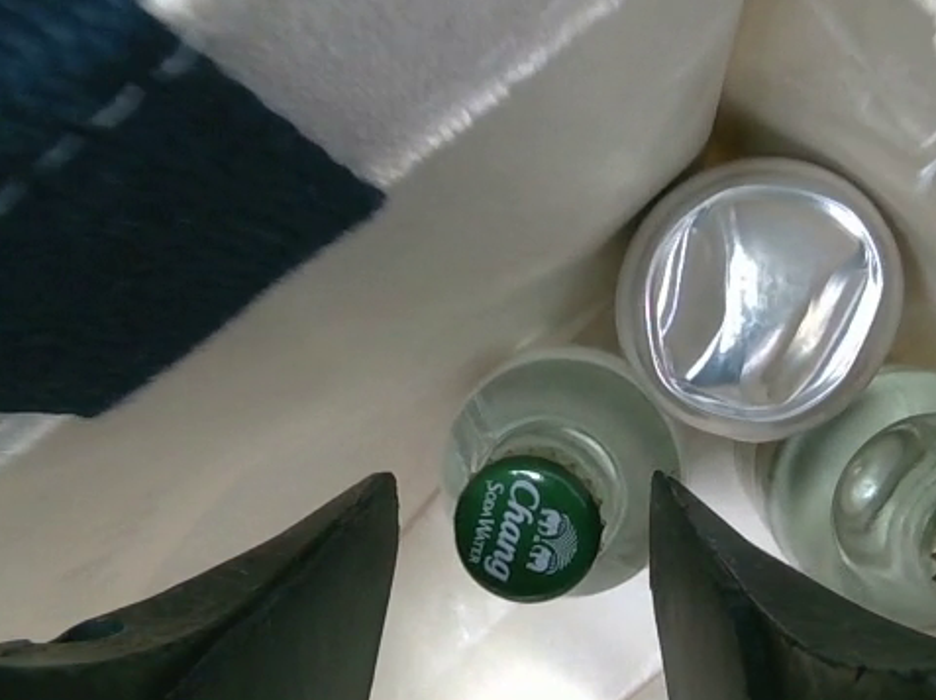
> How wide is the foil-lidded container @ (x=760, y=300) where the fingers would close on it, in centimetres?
5 cm
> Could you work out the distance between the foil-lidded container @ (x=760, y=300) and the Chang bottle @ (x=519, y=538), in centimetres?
6 cm
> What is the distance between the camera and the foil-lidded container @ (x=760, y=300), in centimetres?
15 cm
